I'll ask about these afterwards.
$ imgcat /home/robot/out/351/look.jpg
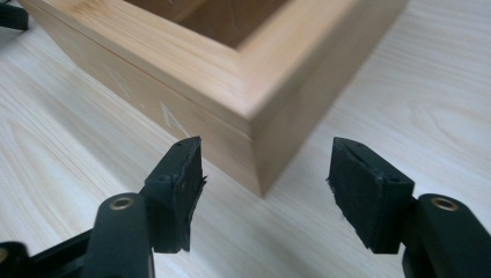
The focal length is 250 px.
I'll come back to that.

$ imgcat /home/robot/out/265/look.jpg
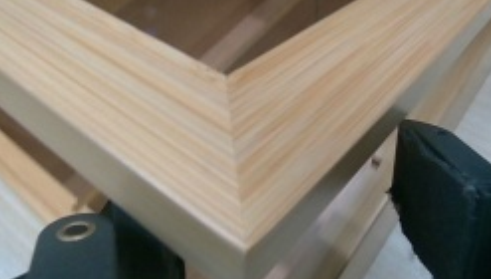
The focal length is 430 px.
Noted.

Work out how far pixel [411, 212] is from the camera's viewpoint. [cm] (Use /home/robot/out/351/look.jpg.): 6.7 centimetres
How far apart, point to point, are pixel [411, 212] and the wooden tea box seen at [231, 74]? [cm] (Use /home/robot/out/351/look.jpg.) 7.2 centimetres
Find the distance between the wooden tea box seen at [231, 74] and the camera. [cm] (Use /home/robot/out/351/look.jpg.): 9.6 centimetres
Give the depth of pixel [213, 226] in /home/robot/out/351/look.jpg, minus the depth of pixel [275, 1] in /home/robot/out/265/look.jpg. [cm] -15.0 centimetres
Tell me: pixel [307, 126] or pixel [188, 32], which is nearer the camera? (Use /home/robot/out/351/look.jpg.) pixel [188, 32]
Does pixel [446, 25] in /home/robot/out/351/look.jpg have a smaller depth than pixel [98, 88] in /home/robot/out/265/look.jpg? no
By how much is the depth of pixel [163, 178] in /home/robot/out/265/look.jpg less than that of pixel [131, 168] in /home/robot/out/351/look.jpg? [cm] 11.5 centimetres
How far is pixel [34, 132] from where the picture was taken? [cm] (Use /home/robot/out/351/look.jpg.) 21.0 centimetres
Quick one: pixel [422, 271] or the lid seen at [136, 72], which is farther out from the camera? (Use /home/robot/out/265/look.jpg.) pixel [422, 271]
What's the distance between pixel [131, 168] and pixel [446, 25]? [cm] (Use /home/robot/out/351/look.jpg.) 28.3 centimetres
